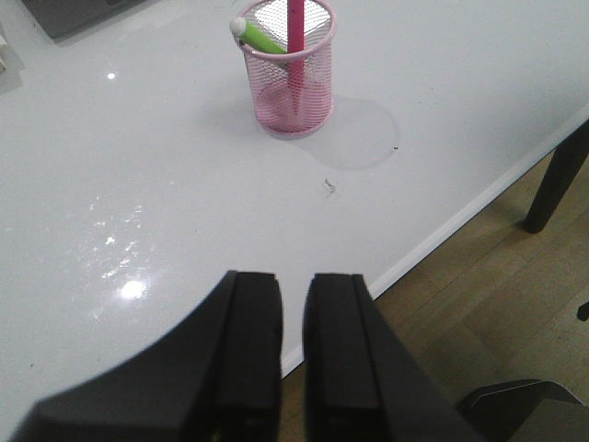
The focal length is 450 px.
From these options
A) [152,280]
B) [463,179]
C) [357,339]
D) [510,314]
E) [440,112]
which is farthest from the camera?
[510,314]

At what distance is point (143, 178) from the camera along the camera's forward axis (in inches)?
17.02

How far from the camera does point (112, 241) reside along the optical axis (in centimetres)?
39.6

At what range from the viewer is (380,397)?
72 millimetres

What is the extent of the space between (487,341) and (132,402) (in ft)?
3.636

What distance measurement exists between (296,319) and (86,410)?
0.290m

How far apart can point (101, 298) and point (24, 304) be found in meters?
0.064

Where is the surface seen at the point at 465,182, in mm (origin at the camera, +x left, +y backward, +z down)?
(-150, -400, -16)

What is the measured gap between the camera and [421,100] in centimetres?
45.7

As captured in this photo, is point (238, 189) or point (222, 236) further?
point (238, 189)

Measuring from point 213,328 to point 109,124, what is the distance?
1.444 ft

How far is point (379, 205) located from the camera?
15.51 inches

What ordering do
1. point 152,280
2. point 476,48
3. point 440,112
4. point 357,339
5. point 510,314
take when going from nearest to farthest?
point 357,339, point 152,280, point 440,112, point 476,48, point 510,314

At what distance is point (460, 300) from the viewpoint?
1086mm

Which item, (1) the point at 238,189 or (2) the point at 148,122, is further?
(2) the point at 148,122

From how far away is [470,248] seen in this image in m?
1.157

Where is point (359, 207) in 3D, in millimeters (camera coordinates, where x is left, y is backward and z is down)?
(-56, -395, 6)

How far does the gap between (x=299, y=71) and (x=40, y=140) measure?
28.7 centimetres

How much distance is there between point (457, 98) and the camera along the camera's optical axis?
0.455 meters

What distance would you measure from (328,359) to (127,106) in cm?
46.5

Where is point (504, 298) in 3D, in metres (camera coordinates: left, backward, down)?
(-0.498, -1.080, 0.233)

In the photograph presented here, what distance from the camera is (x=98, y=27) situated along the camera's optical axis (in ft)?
1.866

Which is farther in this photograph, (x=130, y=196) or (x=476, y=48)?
(x=476, y=48)
